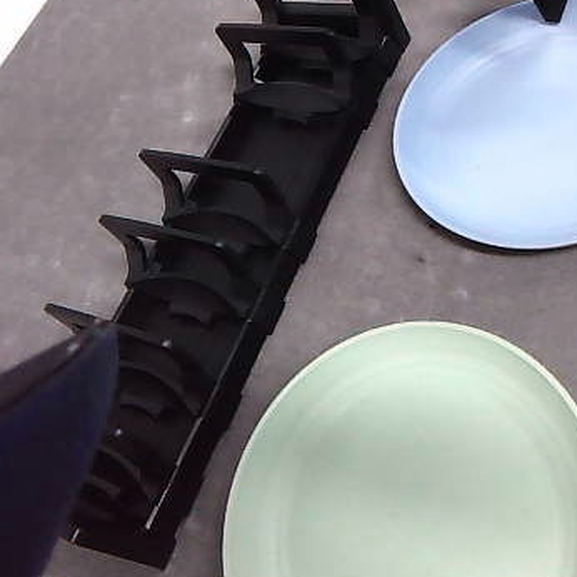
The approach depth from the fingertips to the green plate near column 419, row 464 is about 8.4 inches.
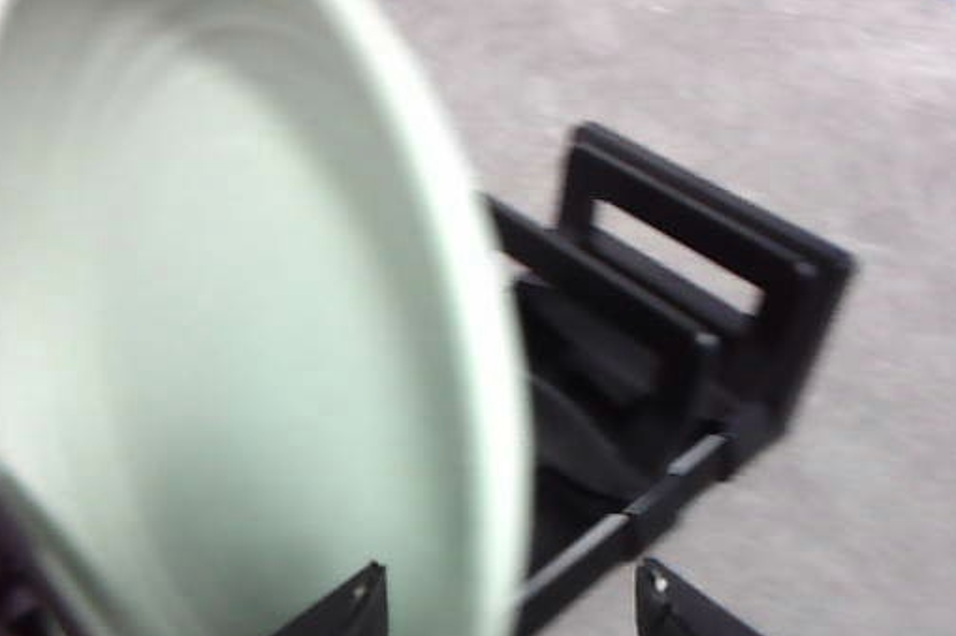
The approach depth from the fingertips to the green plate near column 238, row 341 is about 2.4 inches.
